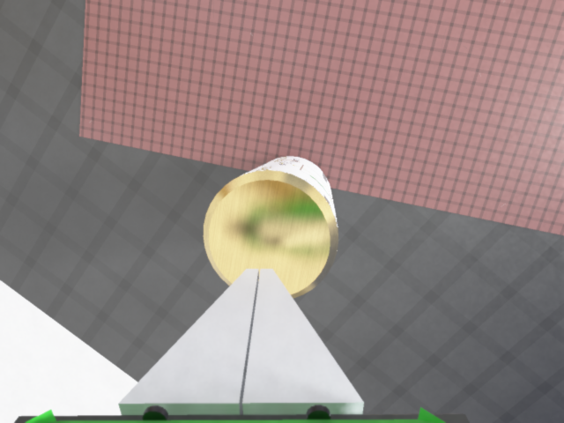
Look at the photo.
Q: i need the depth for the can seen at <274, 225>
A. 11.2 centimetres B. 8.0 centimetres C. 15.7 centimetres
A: C
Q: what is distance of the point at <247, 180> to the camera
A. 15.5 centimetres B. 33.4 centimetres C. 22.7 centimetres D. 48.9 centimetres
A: A
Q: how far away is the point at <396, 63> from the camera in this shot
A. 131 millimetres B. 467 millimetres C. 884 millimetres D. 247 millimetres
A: D
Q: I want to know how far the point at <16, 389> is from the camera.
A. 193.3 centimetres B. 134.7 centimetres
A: B
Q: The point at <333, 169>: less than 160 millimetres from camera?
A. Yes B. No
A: B
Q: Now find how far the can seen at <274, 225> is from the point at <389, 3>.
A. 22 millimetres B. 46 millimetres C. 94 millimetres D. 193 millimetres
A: D
